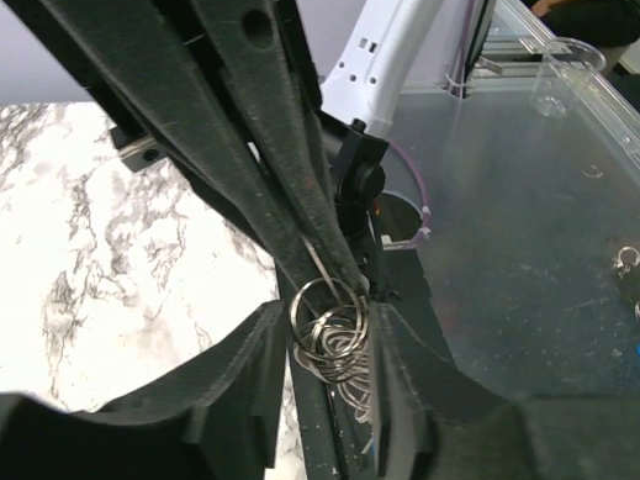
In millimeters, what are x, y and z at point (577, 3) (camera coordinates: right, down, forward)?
(665, -611, 1215)

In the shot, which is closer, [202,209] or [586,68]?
[202,209]

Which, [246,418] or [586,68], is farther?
[586,68]

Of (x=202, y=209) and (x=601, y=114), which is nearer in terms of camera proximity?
(x=202, y=209)

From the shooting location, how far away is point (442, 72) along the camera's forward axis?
0.76m

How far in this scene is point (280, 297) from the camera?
486 millimetres

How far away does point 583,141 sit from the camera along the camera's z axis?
70.6 cm

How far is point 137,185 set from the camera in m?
0.58

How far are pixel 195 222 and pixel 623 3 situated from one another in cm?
130.5

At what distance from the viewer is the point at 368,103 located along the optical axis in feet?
1.36

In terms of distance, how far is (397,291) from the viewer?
49.9 cm

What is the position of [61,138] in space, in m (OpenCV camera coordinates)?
(-0.324, -0.126, 0.624)

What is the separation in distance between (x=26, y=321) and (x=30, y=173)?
8.26 inches

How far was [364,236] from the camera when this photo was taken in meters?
0.53

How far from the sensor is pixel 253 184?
133 mm

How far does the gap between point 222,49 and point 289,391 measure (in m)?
0.35

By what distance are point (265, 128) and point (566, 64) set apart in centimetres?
79.2
